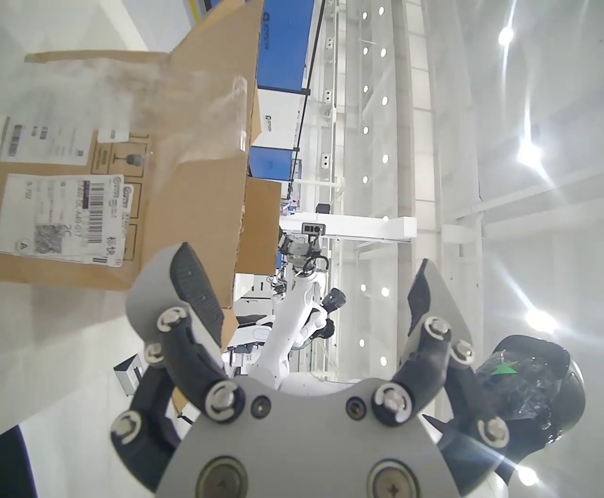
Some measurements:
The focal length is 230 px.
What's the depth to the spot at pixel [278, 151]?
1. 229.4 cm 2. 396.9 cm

2

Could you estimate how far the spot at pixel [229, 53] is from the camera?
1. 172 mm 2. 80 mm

1

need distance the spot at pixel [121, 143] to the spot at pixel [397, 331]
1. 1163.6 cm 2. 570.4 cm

2

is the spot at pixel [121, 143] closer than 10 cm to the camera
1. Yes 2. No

2

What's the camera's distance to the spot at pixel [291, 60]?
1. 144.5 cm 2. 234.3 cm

2

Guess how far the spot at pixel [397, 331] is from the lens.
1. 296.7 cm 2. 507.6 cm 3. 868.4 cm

2

